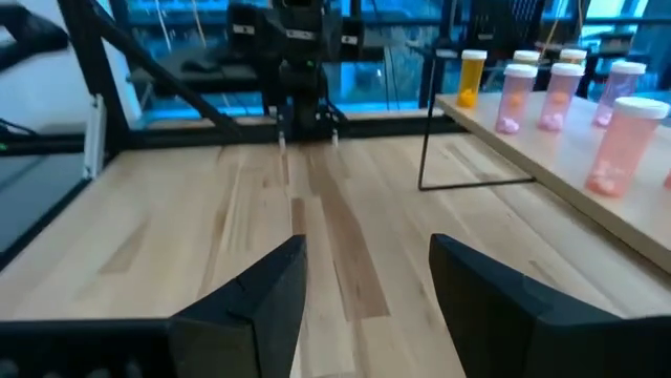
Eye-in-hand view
**Question:** Say the depth of the white cap at <636, 106>. Use millimetres. Return JSON.
**Answer:** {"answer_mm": 210}

**Question:** Does the end effector need a leftward or rightward shift to align with the white cap at <636, 106>? Return JSON.
**Answer:** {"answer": "right"}

**Question:** Teleop check: in the wrist view, should I jog up or down to line up with the white cap at <636, 106>, and how far? Use millimetres. Return JSON. Use signs: + is up.
**Answer:** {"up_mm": 30}

